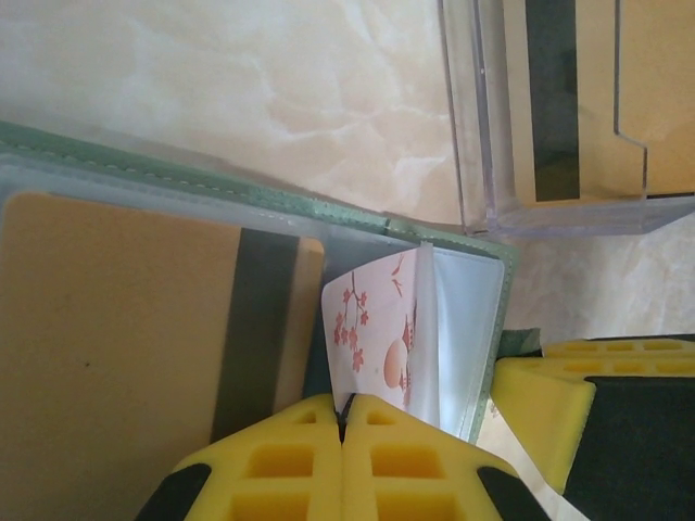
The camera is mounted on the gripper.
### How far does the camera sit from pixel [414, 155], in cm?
12.3 cm.

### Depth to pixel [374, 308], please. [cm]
I'd estimate 10.0 cm.

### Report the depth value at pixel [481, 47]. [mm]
I'd say 135 mm.

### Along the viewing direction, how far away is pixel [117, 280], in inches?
About 2.7 in.

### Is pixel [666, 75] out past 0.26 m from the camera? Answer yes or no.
no

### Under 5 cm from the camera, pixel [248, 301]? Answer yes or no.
no

